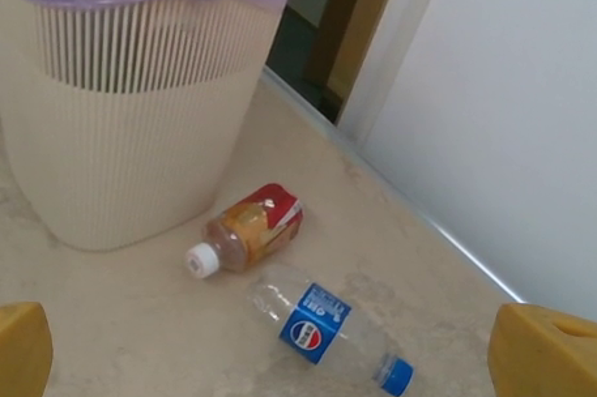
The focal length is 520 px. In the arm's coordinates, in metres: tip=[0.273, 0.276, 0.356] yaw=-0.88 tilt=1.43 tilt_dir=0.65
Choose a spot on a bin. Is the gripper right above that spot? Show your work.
Bin: pixel (128, 59)
Going straight down, the gripper lands: below the picture
Gap right in the picture ≈ -0.076 m
Gap up in the picture ≈ 0.266 m
Picture right, in the arm's axes = (cos(yaw), sin(yaw)) = (cos(-0.88), sin(-0.88)) = (0.637, -0.771)
Picture up, in the arm's axes = (-sin(yaw), cos(yaw)) = (0.771, 0.637)
Move = gap right × picture right + gap up × picture up = -0.076 × (0.637, -0.771) + 0.266 × (0.771, 0.637) = (0.157, 0.228) m
Target = tip + move = (0.273, 0.276) + (0.157, 0.228) = (0.430, 0.504) m
Length of the move = √(0.157² + 0.228²) = 0.277 m
Lined up (within 0.02 m)? 0.277 ≥ 0.02, so no
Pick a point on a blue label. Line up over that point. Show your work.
Blue label: pixel (314, 324)
Going straight down, the gripper lands: below the picture
Gap right in the picture ≈ 0.112 m
Gap up in the picture ≈ 0.212 m
Picture right, in the arm's axes = (cos(yaw), sin(yaw)) = (cos(-0.88), sin(-0.88)) = (0.637, -0.771)
Picture up, in the arm's axes = (-sin(yaw), cos(yaw)) = (0.771, 0.637)
Move = gap right × picture right + gap up × picture up = 0.112 × (0.637, -0.771) + 0.212 × (0.771, 0.637) = (0.235, 0.049) m
Target = tip + move = (0.273, 0.276) + (0.235, 0.049) = (0.508, 0.325) m
Length of the move = √(0.235² + 0.049²) = 0.240 m
Lined up already (within 0.02 m)? 0.240 ≥ 0.02, so no
